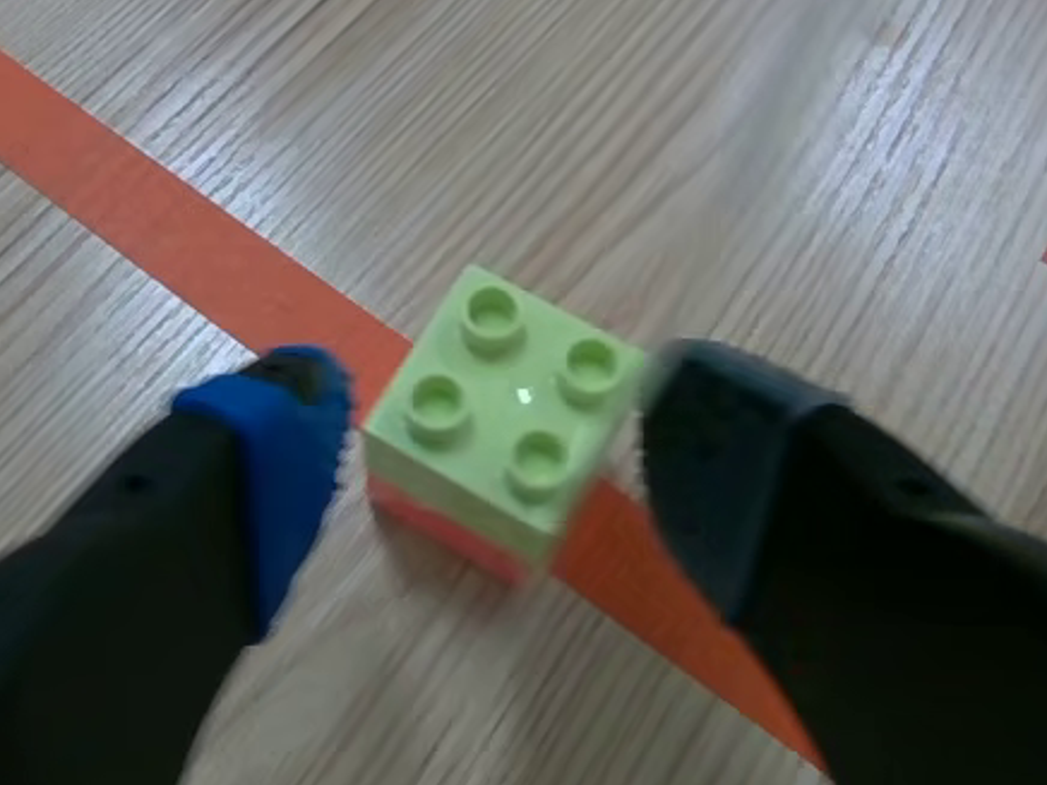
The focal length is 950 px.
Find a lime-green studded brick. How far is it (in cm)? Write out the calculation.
Location: (505, 406)
Edges: (442, 521), (556, 305)
Span in the image = sqrt((556 - 442)^2 + (521 - 305)^2) = 244 px
Actual span ≈ 3.8 cm
Depth = focal length * actual span / span in the image = 950 * 3.8 / 244 = 14.8 cm
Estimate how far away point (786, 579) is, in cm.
11.1
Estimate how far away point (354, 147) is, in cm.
19.6
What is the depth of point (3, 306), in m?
0.180
